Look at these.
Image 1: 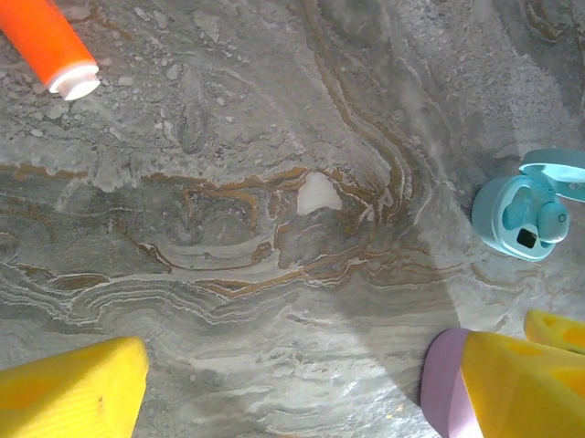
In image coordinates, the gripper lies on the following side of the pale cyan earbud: left.
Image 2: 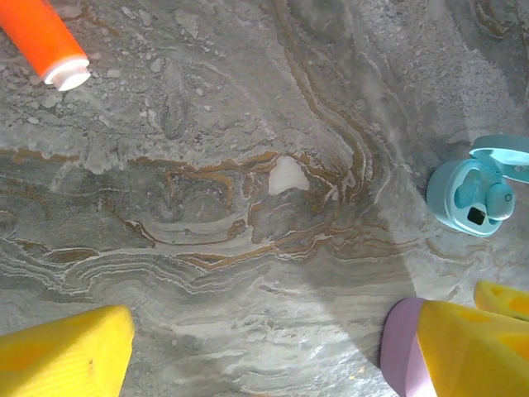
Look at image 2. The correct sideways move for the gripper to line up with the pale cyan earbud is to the right.
